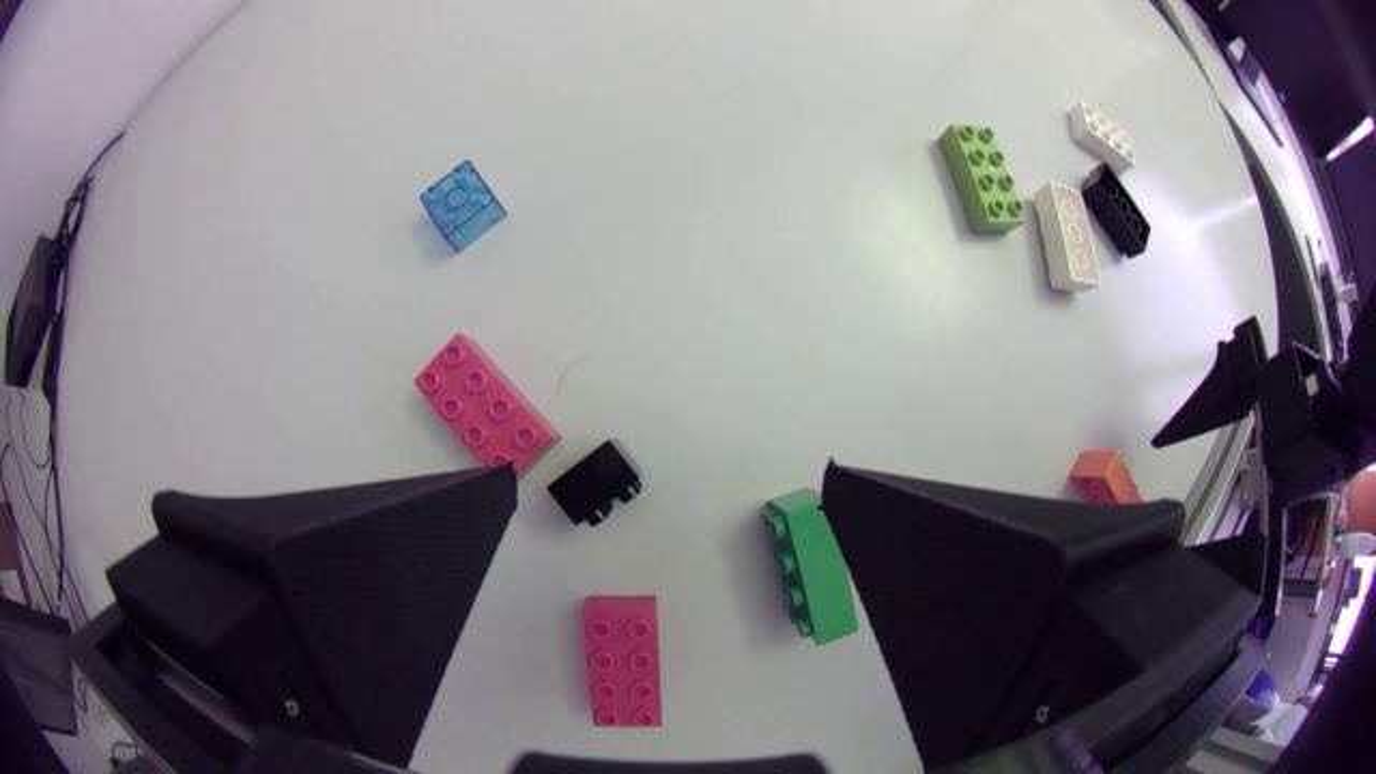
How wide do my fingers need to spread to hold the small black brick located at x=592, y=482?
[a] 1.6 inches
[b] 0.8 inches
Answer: [b]
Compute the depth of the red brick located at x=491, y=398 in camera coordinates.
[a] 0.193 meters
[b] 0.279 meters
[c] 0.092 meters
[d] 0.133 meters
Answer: [a]
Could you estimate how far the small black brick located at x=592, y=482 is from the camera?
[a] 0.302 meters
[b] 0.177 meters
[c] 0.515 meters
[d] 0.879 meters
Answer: [b]
